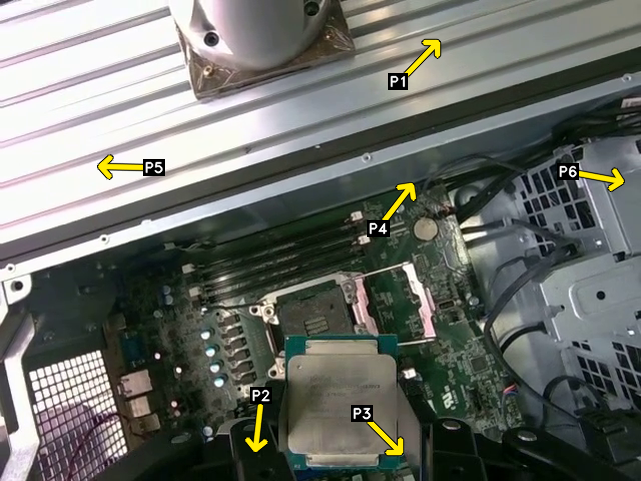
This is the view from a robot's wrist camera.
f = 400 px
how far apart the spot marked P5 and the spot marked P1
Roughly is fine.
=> The 3D distance between the spot marked P5 and the spot marked P1 comes to 0.34 metres.
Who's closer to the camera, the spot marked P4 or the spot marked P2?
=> In the comparison between the spot marked P4 and the spot marked P2, the closer to the camera is the spot marked P2.
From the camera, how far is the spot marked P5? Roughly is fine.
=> Judging by eye, the spot marked P5 is 0.37 metres from the camera.
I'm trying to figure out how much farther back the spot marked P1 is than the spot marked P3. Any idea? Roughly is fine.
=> Compared with the spot marked P3, the spot marked P1 is farther from the lens by 0.23 metres.
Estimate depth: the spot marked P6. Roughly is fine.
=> Looking through the camera, the spot marked P6 is about 0.26 metres away.
